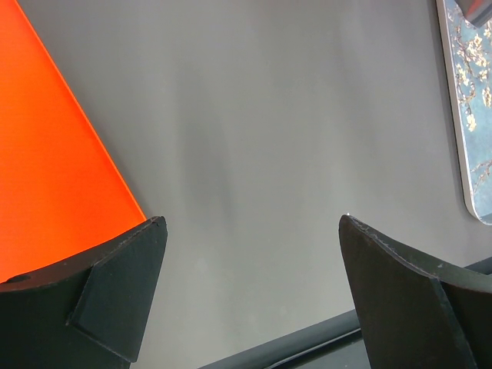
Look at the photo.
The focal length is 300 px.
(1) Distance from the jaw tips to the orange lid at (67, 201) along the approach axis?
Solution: Still 7.2 cm.
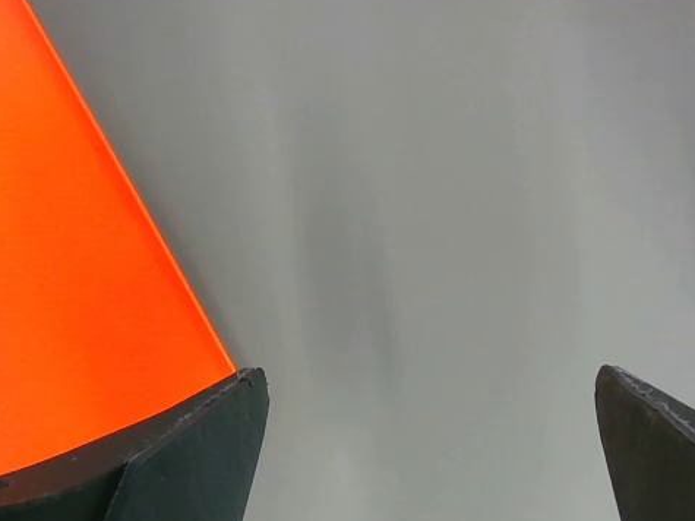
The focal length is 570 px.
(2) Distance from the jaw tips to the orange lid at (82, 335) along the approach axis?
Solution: Still 7.5 cm.
